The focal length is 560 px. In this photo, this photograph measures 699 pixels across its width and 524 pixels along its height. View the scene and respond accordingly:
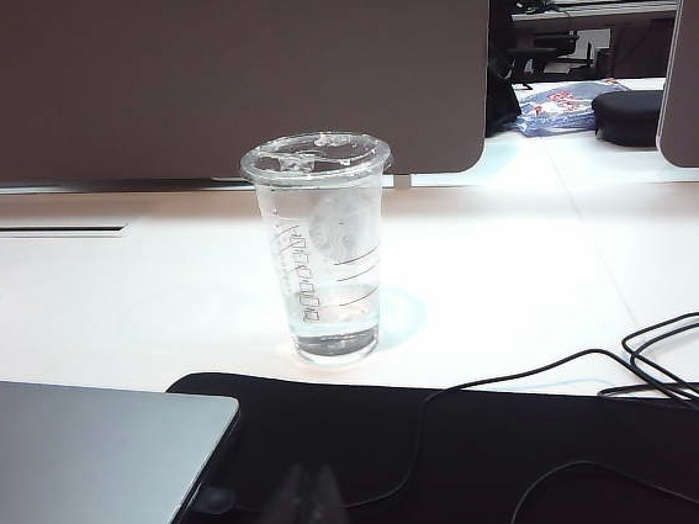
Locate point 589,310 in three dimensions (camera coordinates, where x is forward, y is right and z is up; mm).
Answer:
(444, 192, -38)

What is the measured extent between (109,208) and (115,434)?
492 millimetres

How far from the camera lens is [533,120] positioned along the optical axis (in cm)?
96.5

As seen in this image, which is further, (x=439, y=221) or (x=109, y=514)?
(x=439, y=221)

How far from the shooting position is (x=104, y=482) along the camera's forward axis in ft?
0.938

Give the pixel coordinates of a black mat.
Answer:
(482, 474)

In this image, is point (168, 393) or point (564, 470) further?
point (168, 393)

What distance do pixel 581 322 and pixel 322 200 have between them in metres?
0.231

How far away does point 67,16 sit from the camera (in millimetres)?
676

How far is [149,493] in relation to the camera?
0.277 m

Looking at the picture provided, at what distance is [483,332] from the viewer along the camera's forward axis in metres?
0.426

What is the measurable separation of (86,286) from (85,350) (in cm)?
12.0

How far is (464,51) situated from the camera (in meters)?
0.646

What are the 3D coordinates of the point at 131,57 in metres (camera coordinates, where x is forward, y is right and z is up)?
(0.693, -0.263, 0.247)

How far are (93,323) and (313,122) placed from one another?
14.32 inches

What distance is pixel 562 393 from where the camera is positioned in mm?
354

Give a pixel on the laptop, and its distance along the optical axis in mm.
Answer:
(77, 474), 293 mm

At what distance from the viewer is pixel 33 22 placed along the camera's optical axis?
2.244 feet

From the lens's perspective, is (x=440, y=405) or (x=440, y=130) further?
(x=440, y=130)
